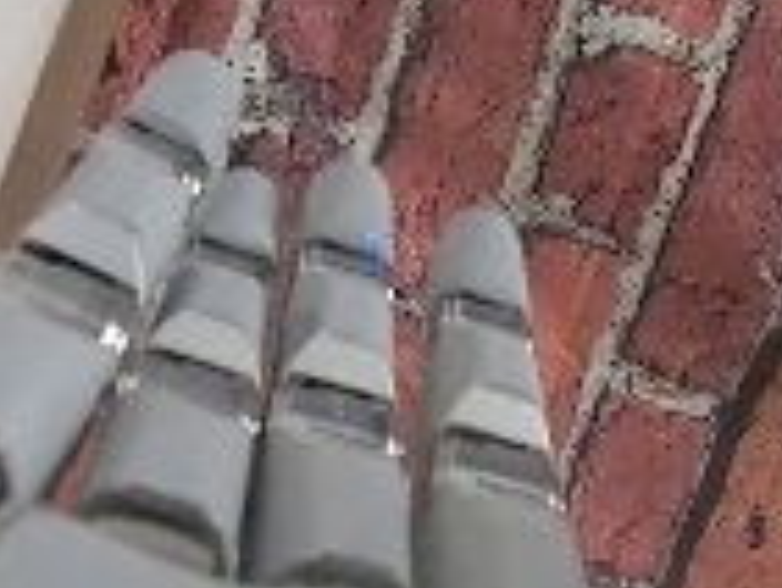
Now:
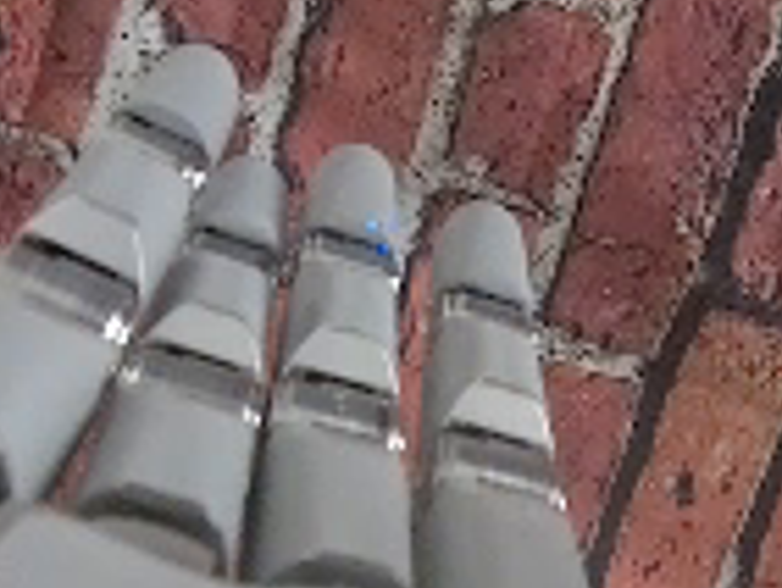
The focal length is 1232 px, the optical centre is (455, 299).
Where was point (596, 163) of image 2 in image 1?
[681, 206]
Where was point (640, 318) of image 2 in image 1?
[719, 359]
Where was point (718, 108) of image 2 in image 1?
out of view
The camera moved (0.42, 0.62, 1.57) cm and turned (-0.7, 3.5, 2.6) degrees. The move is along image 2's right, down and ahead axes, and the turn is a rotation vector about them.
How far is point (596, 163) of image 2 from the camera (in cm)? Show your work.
Same point in image 1: (681, 206)
Lens distortion: small, but non-square pixels can throw off triangulation
Depth by eye ~ 56.5 cm
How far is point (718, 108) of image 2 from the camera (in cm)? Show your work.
Same point in image 1: out of view, so can't triangulate
Depth by eye ~ 55.5 cm
